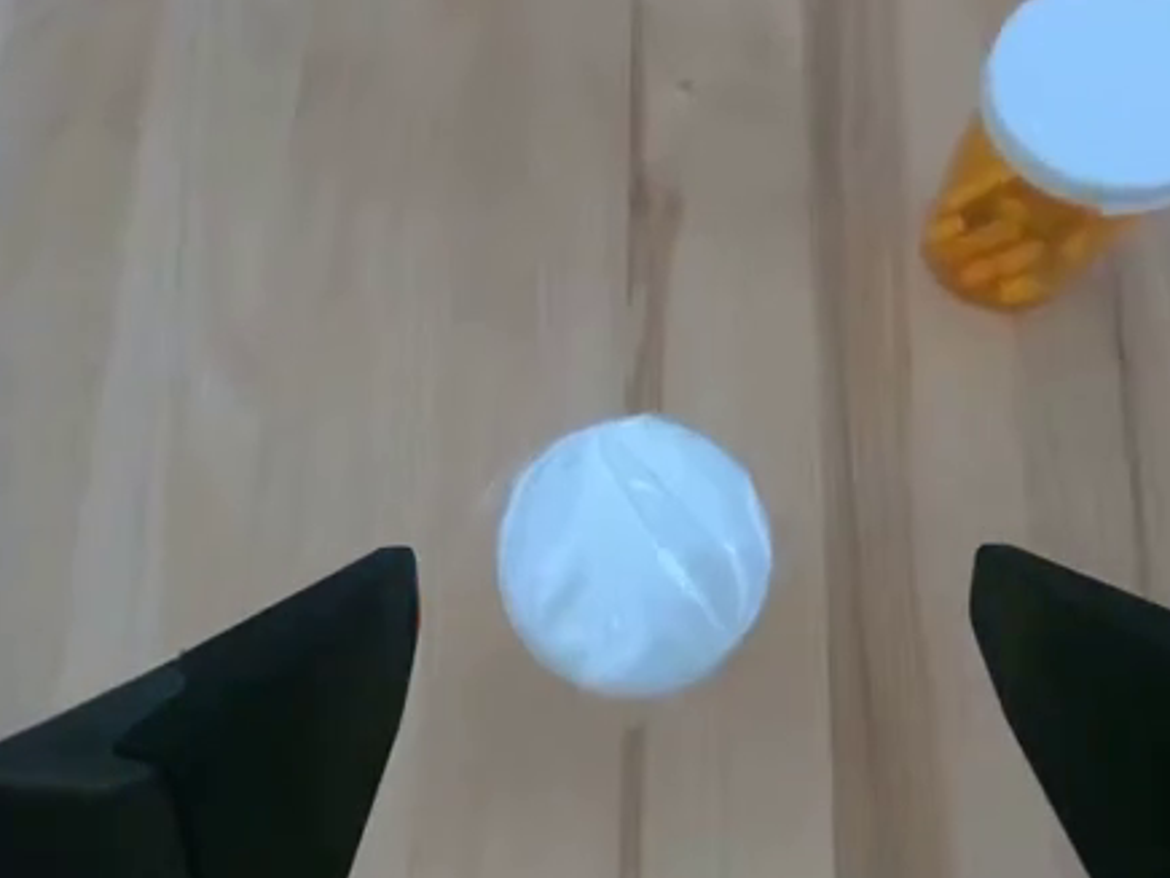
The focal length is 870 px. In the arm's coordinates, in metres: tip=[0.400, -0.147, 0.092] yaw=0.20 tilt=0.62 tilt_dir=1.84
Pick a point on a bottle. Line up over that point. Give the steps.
Bottle: at (1106, 124)
Going straight down, the gripper lands at: (696, 608)
Offset right in the image ≈ 0.074 m
Offset up in the image ≈ 0.082 m
Image right, in the arm's axes = (cos(yaw), sin(yaw)) = (cos(0.20), sin(0.20)) = (0.980, 0.199)
Image up, in the arm's axes = (-sin(yaw), cos(yaw)) = (-0.199, 0.980)
Move = offset right × image right + offset up × image up = 0.074 × (0.980, 0.199) + 0.082 × (-0.199, 0.980) = (0.056, 0.095) m
New position = tip + move = (0.400, -0.147) + (0.056, 0.095) = (0.456, -0.052) m
Length of the move = √(0.056² + 0.095²) = 0.110 m
Lined up before moving (within 0.02 m)? 0.110 ≥ 0.02, so no
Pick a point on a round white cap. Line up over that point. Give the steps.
Round white cap: at (634, 524)
Going straight down, the gripper lands at: (696, 608)
Offset right in the image ≈ -0.010 m
Offset up in the image ≈ 0.013 m
Image right, in the arm's axes = (cos(yaw), sin(yaw)) = (cos(0.20), sin(0.20)) = (0.980, 0.199)
Image up, in the arm's axes = (-sin(yaw), cos(yaw)) = (-0.199, 0.980)
Move = offset right × image right + offset up × image up = -0.010 × (0.980, 0.199) + 0.013 × (-0.199, 0.980) = (-0.012, 0.011) m
New position = tip + move = (0.400, -0.147) + (-0.012, 0.011) = (0.388, -0.136) m
Length of the move = √((-0.012)² + 0.011²) = 0.016 m
Lined up before moving (within 0.02 m)? 0.016 < 0.02, so yes
